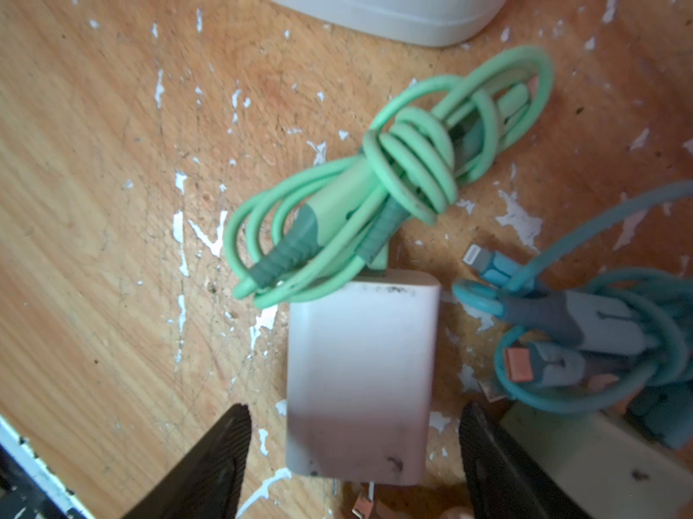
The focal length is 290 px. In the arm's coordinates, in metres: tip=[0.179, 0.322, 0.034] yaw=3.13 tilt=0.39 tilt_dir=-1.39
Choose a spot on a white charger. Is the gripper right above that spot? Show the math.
White charger: at (361, 350)
Where the gripper would land: (351, 416)
Error right in the picture: about 0.004 m
Error up in the picture: about 0.024 m
Picture right, in the arm's axes = (cos(yaw), sin(yaw)) = (cos(3.13), sin(3.13)) = (-1.000, 0.012)
Picture up, in the arm's axes = (-sin(yaw), cos(yaw)) = (-0.012, -1.000)
Move = error right * picture right + error up * picture up = 0.004 * (-1.000, 0.012) + 0.024 * (-0.012, -1.000) = (-0.004, -0.024) m
Goal = tip + move = (0.179, 0.322) + (-0.004, -0.024) = (0.175, 0.298) m
Length of the move = sqrt((-0.004)^2 + (-0.024)^2) = 0.024 m
Lined up (within 0.02 m)? 0.024 >= 0.02, so no
